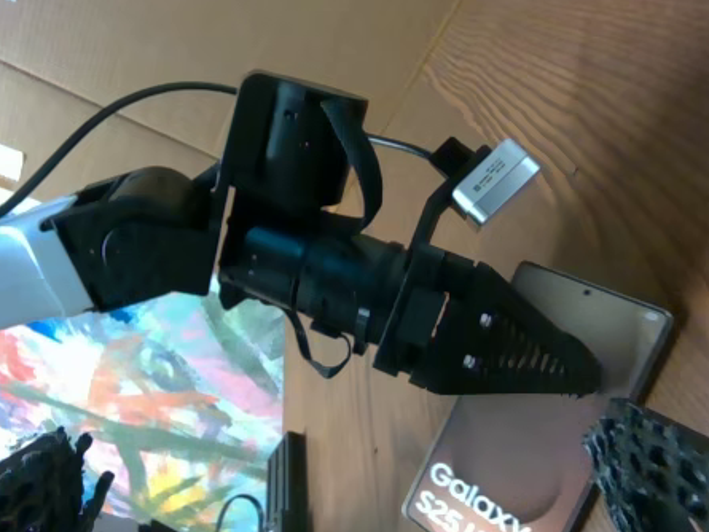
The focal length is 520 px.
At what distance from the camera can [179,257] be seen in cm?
24.7

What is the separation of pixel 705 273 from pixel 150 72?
28.23 inches

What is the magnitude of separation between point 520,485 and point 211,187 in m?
0.233

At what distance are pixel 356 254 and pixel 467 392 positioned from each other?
0.085 meters

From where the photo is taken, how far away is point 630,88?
0.345 meters

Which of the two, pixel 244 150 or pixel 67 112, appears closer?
pixel 244 150

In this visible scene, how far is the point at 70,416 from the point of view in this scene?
3.577 ft

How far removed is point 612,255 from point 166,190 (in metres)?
0.249

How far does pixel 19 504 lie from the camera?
0.074 metres

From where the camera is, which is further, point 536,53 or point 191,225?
point 536,53

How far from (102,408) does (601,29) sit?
1120 mm

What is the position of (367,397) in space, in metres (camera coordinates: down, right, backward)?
(0.129, 0.012, -0.510)

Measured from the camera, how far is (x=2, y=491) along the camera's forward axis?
0.230 feet

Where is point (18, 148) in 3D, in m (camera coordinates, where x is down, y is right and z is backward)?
(-0.182, -0.521, -0.762)

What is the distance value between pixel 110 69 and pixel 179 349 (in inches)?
21.51

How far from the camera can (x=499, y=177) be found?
0.260m

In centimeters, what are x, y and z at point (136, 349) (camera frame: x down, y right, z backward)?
(17.0, -44.3, -101.6)

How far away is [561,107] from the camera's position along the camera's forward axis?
15.91 inches

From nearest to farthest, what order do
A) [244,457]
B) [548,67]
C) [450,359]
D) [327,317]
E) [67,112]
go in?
[450,359] < [327,317] < [548,67] < [67,112] < [244,457]

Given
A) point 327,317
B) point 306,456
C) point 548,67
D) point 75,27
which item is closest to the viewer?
point 327,317

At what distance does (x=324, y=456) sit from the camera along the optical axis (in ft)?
1.787

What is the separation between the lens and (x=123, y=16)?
683mm

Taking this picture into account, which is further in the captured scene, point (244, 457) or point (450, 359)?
point (244, 457)
